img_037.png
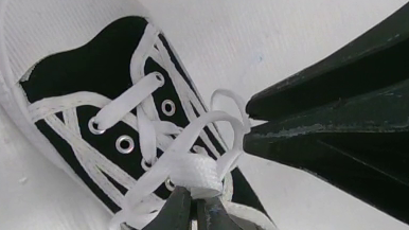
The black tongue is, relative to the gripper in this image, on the left.
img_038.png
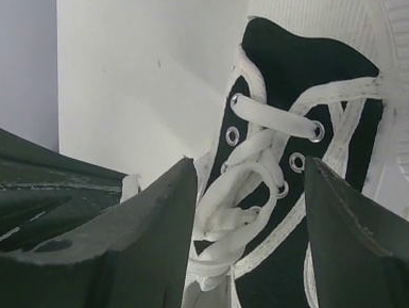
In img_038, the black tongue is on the right.
